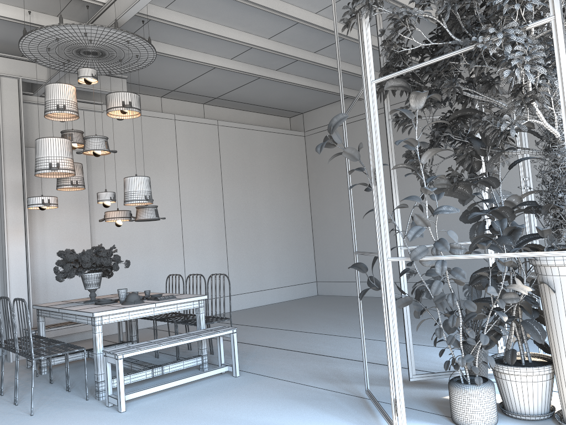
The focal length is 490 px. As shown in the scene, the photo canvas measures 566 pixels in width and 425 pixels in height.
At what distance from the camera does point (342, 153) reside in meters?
3.29

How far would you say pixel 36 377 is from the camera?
549 centimetres

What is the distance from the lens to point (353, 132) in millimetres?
10627

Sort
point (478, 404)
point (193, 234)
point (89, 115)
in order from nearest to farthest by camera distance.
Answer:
1. point (478, 404)
2. point (89, 115)
3. point (193, 234)

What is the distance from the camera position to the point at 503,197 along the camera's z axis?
12.8 feet

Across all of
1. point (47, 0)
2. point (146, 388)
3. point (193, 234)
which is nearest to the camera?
point (146, 388)

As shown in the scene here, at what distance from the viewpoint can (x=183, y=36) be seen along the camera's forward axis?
22.9 ft

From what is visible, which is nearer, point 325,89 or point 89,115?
point 89,115

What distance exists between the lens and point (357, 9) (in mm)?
3030

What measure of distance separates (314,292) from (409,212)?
3.10 meters

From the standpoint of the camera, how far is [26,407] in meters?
4.40

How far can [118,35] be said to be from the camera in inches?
210

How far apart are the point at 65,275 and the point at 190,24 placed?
3.51 metres

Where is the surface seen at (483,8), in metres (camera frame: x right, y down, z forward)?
(2.80, -2.85, 6.85)

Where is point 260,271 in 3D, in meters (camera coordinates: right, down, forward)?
(-0.48, 1.24, 10.36)

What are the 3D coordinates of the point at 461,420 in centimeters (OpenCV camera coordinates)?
(116, 135, 318)

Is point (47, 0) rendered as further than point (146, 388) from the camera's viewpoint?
Yes

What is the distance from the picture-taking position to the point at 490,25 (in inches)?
95.8

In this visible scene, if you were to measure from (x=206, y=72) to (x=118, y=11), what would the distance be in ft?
10.3

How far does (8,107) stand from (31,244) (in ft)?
6.49

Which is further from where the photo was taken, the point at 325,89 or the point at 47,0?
the point at 325,89

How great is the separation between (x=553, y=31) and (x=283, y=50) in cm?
558

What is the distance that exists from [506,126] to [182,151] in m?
7.43
